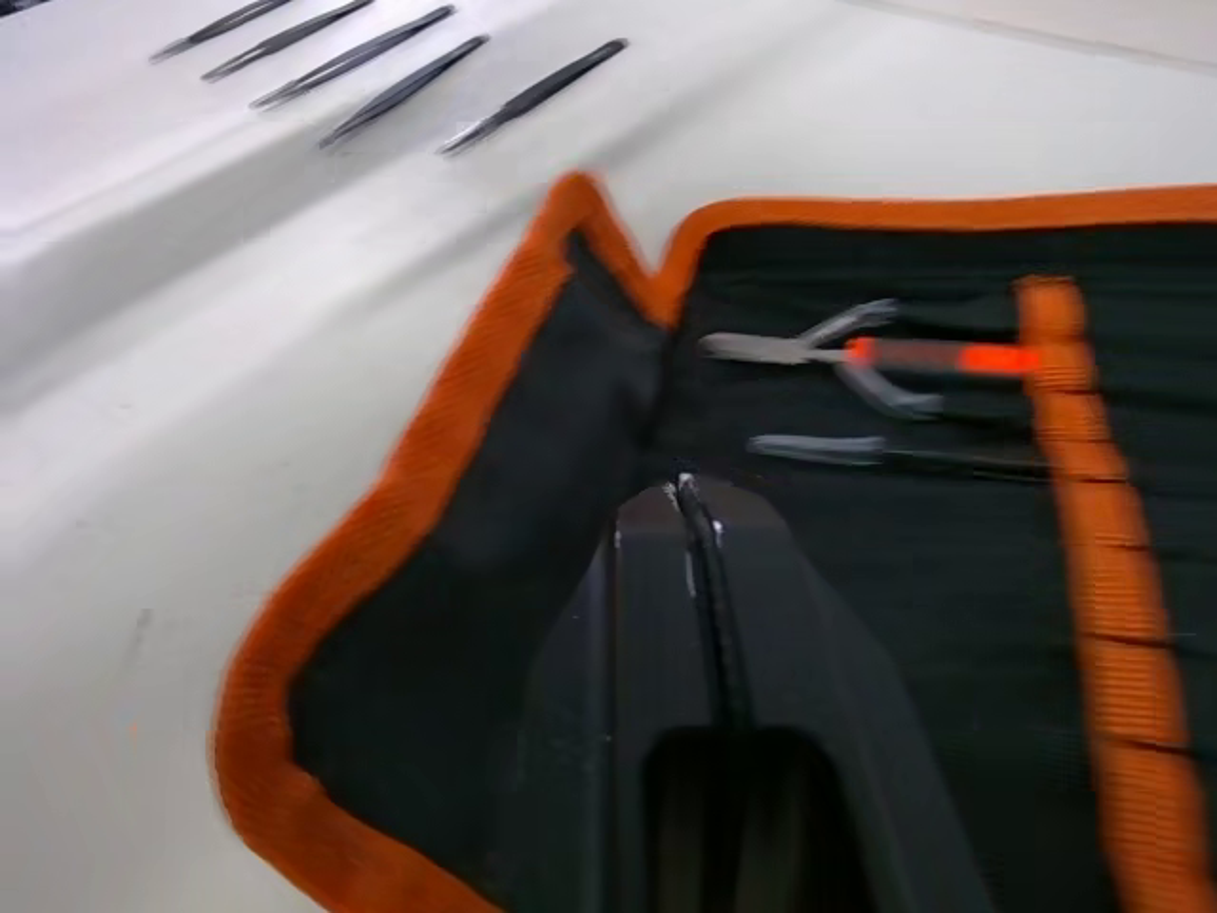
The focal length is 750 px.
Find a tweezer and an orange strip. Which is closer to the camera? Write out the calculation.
Tweezer: at (297, 33), depth: about 36.5 cm
Orange strip: at (1151, 803), depth: about 10.2 cm
Depths: 10.2 < 36.5
Answer: orange strip
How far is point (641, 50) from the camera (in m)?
0.291
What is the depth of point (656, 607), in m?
0.066
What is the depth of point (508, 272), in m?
0.131
